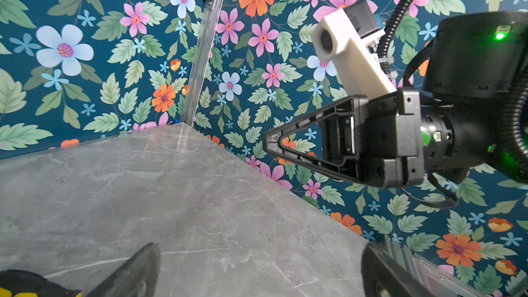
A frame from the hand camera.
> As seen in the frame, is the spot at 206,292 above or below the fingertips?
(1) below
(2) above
1
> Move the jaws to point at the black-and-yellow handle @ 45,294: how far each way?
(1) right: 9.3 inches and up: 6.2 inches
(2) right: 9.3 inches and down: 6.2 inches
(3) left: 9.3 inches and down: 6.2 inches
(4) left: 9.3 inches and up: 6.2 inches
3
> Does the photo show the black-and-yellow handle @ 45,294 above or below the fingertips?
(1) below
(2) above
1
